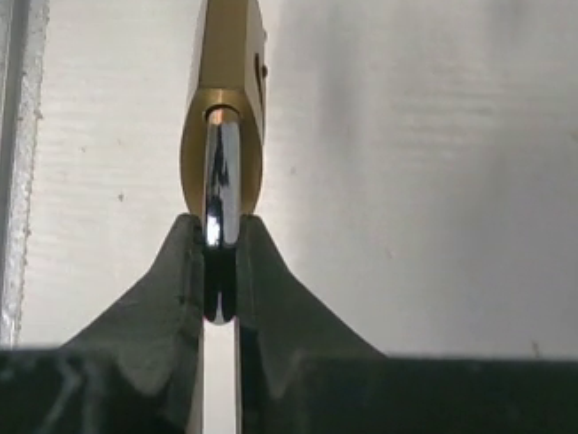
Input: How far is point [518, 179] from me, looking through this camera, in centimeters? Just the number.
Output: 20.7
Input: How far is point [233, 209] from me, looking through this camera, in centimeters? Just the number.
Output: 13.1
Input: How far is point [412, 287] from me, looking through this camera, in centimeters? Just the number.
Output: 21.9
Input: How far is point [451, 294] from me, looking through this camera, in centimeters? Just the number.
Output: 21.6
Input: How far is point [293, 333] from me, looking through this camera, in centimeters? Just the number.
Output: 8.7
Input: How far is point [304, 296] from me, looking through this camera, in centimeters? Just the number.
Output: 10.0
